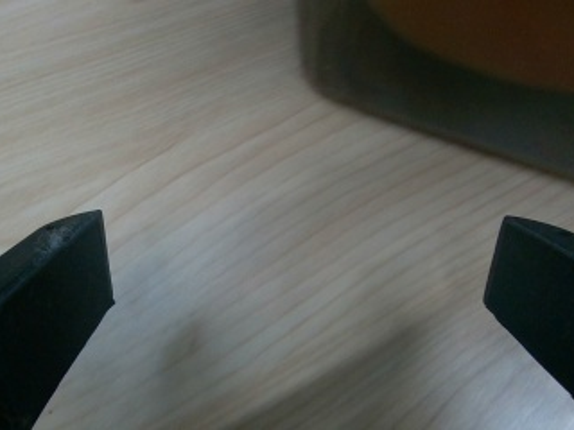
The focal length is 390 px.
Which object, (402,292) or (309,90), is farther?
(309,90)

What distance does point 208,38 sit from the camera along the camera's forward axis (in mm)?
173

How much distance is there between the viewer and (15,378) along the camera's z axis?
0.184ft

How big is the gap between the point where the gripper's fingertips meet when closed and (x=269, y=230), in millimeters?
19

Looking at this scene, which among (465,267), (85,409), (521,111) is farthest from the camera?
(521,111)

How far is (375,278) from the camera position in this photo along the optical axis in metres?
0.124

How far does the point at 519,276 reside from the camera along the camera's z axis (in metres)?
0.080

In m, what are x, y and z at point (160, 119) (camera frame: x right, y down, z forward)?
(-0.050, -0.038, 0.152)

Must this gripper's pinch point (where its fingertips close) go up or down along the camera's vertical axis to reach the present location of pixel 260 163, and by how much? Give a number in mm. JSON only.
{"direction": "up", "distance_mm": 26}

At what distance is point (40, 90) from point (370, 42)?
0.143m

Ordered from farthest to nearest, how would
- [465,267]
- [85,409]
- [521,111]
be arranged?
[521,111] → [465,267] → [85,409]

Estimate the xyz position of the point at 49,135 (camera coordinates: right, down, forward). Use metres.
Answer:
(-0.094, -0.032, 0.148)

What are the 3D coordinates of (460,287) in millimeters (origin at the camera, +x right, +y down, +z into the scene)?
(53, 22, 123)

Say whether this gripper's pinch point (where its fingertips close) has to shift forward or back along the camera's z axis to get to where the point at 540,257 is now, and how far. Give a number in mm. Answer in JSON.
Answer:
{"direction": "back", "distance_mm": 39}

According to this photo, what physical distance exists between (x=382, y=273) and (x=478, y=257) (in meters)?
0.031

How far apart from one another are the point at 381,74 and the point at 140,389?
14.5 cm

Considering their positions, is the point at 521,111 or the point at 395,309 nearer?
the point at 395,309

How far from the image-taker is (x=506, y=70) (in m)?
0.153

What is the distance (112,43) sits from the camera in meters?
0.171

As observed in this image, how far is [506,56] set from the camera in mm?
149

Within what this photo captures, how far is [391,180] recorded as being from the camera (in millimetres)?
140

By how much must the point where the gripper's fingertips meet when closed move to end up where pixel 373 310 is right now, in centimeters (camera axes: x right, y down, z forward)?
(2.4, 2.1, 0.5)

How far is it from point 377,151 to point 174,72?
0.299 feet

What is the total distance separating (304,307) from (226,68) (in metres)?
0.105

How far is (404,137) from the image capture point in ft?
0.487
